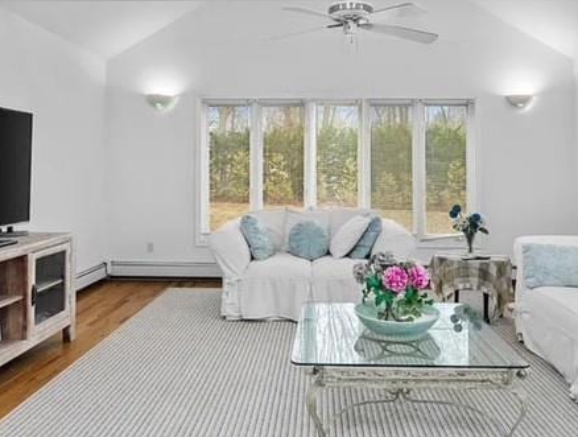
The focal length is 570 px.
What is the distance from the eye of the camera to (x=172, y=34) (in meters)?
6.51

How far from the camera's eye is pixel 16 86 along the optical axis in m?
4.76

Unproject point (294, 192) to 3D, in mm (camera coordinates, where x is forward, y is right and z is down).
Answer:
(6654, 75, -307)

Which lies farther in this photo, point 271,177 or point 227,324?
point 271,177

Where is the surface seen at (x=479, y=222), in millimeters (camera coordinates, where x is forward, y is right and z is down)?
(4624, 1569, 32)

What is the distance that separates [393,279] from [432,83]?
14.0 ft

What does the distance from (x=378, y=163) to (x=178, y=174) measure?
7.54 ft

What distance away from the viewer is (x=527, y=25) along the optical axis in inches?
232

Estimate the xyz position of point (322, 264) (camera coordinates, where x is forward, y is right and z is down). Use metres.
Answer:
(4.82, 0.29, 0.39)

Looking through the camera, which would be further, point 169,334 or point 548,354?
point 169,334

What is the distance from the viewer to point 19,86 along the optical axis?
4.80 metres

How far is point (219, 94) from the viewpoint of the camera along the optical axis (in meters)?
6.59

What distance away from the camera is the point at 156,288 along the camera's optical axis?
616 centimetres

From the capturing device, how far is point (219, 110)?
6.73 metres

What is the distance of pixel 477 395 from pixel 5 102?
13.2 ft

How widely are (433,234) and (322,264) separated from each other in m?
2.23

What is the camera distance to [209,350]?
13.0 ft

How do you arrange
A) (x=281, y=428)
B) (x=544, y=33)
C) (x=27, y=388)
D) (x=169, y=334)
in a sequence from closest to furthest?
(x=281, y=428)
(x=27, y=388)
(x=169, y=334)
(x=544, y=33)

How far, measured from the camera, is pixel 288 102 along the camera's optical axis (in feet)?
21.7

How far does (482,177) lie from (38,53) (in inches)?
183

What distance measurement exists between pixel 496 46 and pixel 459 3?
0.73 m

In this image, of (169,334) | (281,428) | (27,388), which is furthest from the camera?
(169,334)
